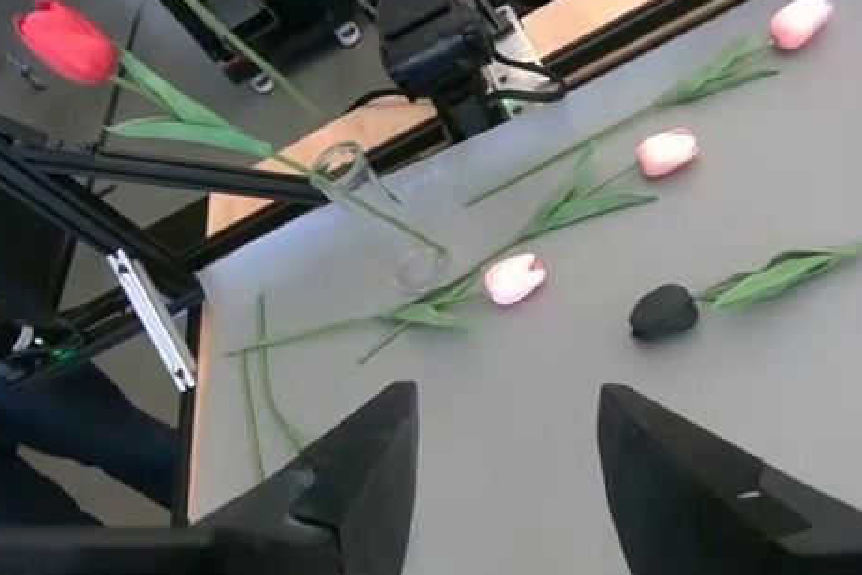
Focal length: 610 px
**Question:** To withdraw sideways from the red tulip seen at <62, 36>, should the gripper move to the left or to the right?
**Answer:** Right.

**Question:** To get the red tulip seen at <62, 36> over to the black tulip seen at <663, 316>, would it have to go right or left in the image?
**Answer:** Right.

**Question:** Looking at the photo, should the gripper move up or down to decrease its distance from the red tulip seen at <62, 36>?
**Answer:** Up.

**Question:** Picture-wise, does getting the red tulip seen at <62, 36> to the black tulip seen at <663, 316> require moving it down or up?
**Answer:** Down.

